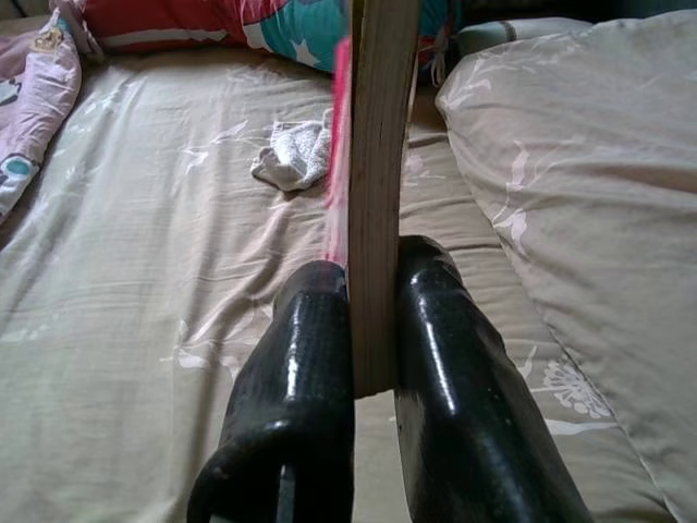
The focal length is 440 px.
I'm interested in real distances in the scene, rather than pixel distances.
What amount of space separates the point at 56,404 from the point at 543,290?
474 millimetres

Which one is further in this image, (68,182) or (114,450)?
(68,182)

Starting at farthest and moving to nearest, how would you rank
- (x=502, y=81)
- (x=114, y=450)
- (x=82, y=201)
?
(x=82, y=201) > (x=502, y=81) > (x=114, y=450)

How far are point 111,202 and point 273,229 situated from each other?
0.261 m

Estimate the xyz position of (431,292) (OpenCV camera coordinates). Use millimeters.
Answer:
(14, 6, 71)

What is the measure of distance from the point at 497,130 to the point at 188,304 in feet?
1.319

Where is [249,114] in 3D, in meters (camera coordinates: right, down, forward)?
(-0.160, -0.243, 0.743)

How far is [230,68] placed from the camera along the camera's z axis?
33.51 inches

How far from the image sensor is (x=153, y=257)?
54.4 centimetres

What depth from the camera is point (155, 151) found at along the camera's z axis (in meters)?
0.705

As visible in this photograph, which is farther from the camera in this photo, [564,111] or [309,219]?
[309,219]

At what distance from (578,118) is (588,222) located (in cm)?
15.0

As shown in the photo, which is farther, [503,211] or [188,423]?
[503,211]

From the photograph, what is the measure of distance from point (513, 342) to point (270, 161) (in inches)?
15.25

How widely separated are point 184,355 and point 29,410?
0.495 feet

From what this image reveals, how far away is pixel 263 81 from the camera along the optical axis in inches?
31.76

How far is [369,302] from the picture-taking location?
0.250 ft

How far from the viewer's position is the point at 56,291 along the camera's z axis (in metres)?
0.524

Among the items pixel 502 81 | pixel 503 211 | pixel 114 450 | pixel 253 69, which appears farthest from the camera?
pixel 253 69

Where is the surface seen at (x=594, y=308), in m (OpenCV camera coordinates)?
(0.200, 0.041, 0.344)

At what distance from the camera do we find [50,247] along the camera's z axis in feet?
1.883

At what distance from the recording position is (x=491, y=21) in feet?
2.767

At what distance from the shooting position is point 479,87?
556 millimetres
